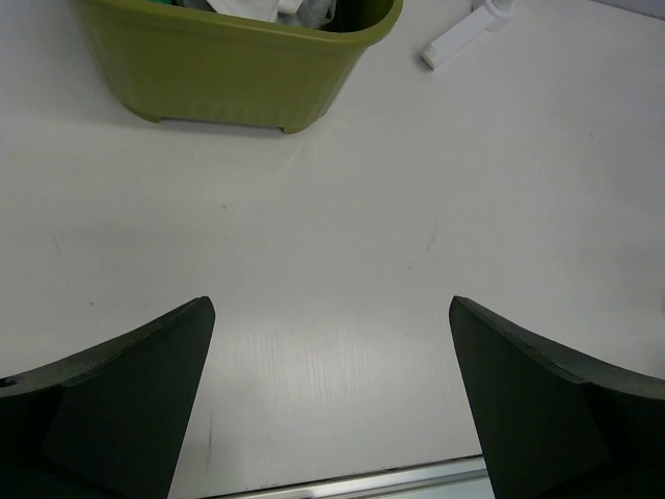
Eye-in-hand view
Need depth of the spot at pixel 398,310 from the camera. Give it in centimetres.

44.3 cm

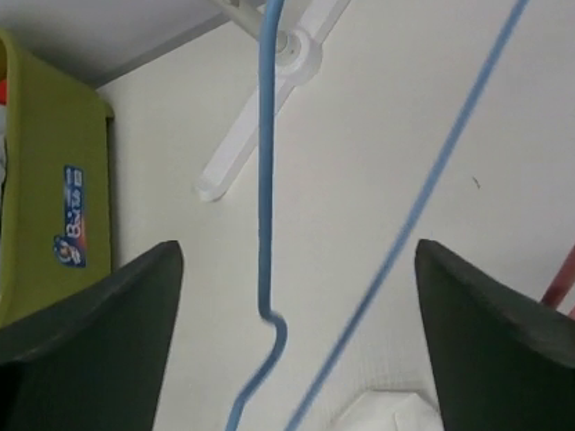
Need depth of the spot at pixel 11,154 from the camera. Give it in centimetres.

55.2 cm

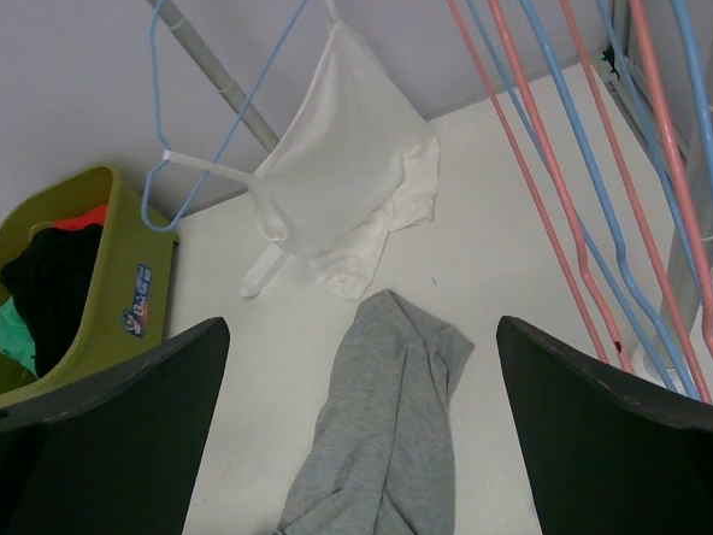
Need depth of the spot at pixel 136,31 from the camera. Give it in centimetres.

62.7 cm

